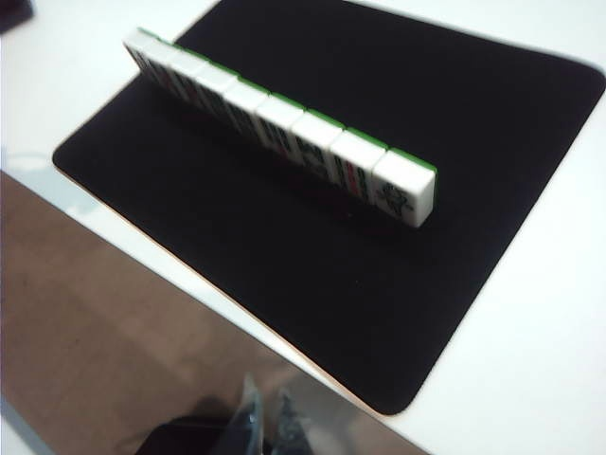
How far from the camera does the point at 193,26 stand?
0.43 m

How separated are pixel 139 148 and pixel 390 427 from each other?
288 mm

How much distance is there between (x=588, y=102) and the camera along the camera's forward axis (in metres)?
0.29

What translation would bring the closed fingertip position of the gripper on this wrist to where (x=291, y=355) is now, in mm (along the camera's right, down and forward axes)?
(-1, 39, 159)

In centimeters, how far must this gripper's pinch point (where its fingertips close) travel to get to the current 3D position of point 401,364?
15.8

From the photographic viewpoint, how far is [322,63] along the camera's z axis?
36.6 cm

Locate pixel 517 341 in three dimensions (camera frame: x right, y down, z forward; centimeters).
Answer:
(11.3, 6.2, 23.4)

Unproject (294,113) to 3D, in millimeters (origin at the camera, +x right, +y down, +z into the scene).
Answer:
(-9, -75, 287)

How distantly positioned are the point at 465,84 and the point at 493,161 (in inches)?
2.86

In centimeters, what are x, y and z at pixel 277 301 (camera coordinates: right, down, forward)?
(-1.9, 4.8, 27.0)

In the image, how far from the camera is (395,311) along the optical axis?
9.91 inches

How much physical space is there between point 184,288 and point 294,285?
8.0 cm

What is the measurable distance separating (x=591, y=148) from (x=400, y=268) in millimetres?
148

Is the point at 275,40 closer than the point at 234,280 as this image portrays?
No

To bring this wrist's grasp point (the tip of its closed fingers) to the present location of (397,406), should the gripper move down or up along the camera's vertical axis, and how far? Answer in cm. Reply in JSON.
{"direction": "down", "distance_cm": 5.7}

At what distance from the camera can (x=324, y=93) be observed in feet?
1.15

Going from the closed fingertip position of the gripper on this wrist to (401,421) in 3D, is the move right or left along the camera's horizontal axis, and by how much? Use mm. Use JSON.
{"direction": "right", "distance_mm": 58}

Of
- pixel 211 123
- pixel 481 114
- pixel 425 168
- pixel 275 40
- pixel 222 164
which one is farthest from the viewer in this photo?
pixel 275 40

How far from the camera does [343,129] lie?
272 mm

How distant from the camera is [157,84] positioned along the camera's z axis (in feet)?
1.30

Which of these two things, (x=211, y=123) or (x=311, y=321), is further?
(x=211, y=123)

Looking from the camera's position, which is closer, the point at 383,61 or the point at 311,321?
the point at 311,321

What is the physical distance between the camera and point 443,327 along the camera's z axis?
0.24m

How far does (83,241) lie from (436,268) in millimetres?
273

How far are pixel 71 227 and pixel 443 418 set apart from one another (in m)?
0.31

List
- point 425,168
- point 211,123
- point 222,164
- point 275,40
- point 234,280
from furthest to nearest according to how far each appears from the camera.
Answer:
point 275,40 → point 211,123 → point 222,164 → point 234,280 → point 425,168

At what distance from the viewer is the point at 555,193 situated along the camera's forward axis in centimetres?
26.9
